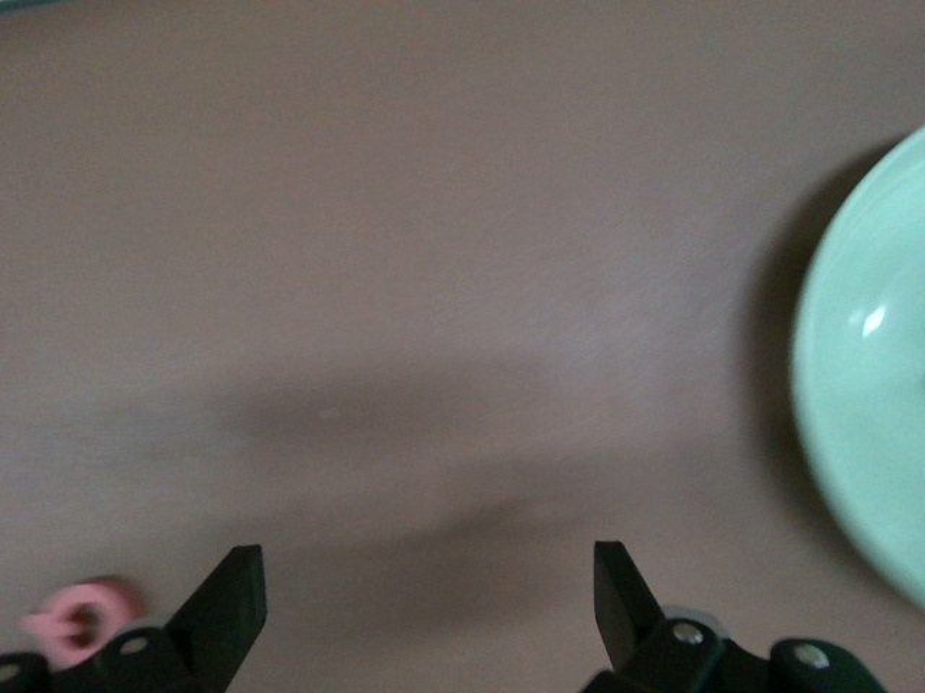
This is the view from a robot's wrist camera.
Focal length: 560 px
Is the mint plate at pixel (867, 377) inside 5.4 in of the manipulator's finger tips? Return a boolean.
False
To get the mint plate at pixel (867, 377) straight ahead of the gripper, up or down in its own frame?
up
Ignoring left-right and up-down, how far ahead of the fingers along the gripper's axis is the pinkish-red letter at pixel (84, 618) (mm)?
56
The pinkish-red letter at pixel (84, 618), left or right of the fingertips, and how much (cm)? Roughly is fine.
14 left
